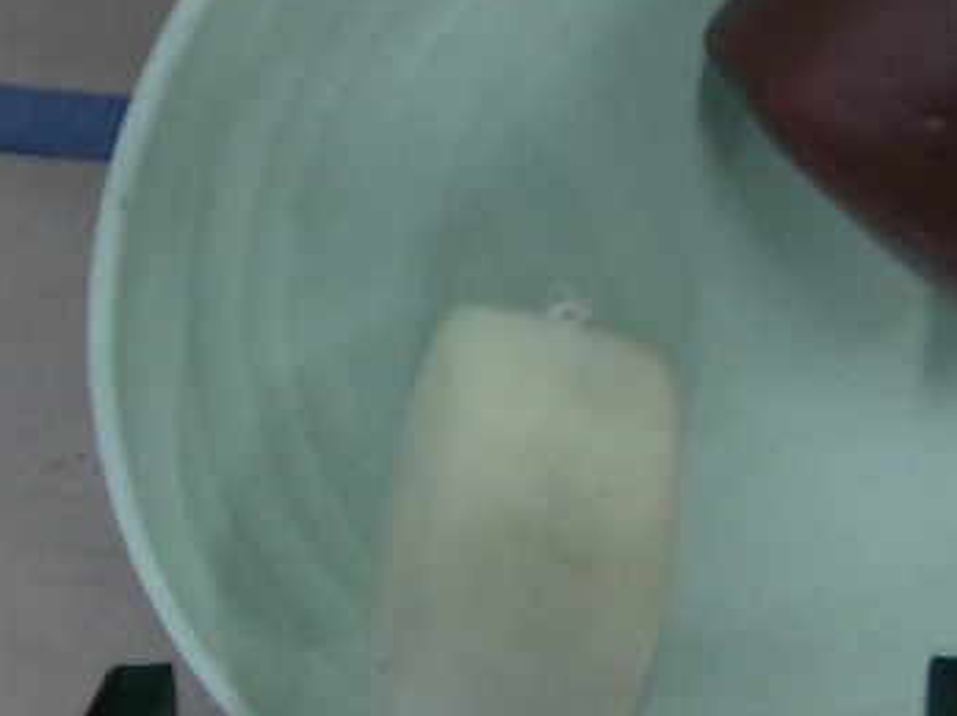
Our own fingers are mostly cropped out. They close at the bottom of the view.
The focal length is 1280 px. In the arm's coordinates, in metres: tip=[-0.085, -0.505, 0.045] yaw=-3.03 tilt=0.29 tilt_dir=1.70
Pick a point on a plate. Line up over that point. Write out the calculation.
Plate: pixel (427, 92)
Where the gripper would land: (543, 695)
Error right in the picture ≈ -0.014 m
Error up in the picture ≈ 0.068 m
Picture right, in the arm's axes = (cos(yaw), sin(yaw)) = (cos(-3.03), sin(-3.03)) = (-0.994, -0.111)
Picture up, in the arm's axes = (-sin(yaw), cos(yaw)) = (0.111, -0.994)
Move = error right * picture right + error up * picture up = -0.014 * (-0.994, -0.111) + 0.068 * (0.111, -0.994) = (0.021, -0.066) m
Target = tip + move = (-0.085, -0.505) + (0.021, -0.066) = (-0.064, -0.571) m
Length of the move = sqrt(0.021^2 + (-0.066)^2) = 0.069 m
Already lined up (within 0.02 m)? 0.069 >= 0.02, so no
